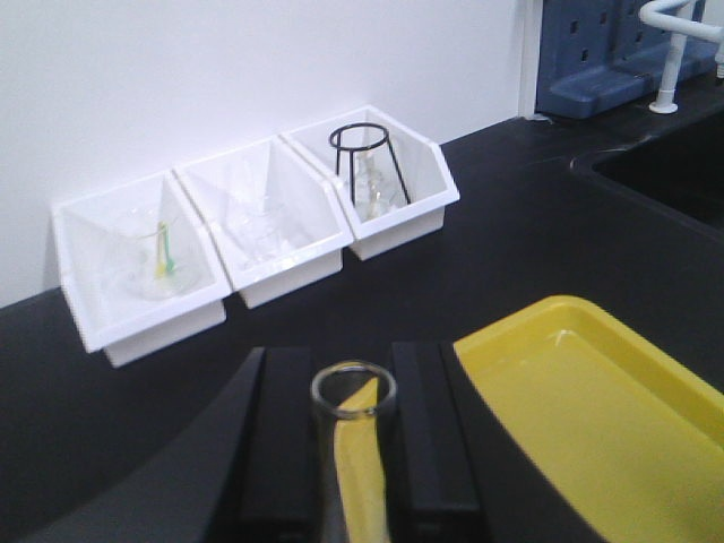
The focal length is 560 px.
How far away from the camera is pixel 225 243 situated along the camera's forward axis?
634 mm

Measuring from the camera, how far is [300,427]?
9.2cm

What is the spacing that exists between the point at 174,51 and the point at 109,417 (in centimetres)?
43.9

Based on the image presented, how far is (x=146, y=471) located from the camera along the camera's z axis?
3.04 inches

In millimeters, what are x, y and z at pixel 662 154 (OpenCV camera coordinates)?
(513, -154, 922)

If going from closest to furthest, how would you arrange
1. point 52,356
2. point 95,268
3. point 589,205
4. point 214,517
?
point 214,517, point 52,356, point 95,268, point 589,205

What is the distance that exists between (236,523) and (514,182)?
82.7 centimetres

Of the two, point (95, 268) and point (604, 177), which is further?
point (604, 177)

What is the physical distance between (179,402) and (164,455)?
53.4 cm

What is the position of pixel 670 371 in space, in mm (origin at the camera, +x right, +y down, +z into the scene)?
(283, 110, 496)

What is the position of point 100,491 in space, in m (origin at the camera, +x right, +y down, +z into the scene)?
(-0.225, 0.220, 0.505)

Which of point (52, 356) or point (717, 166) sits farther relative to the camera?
point (717, 166)

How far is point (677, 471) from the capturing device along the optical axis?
1.477ft

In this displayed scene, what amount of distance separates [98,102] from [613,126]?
79.6 centimetres

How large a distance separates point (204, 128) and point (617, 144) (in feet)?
2.102

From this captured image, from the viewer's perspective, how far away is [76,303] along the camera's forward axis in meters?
0.578

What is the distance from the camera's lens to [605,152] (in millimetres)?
883

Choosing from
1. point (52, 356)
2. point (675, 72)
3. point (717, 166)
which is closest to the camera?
point (52, 356)

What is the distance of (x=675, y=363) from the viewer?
501 mm

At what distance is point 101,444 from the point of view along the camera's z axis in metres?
0.546

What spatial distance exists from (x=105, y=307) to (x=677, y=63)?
949mm

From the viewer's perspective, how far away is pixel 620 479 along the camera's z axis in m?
0.452

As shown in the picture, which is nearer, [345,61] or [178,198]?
[178,198]
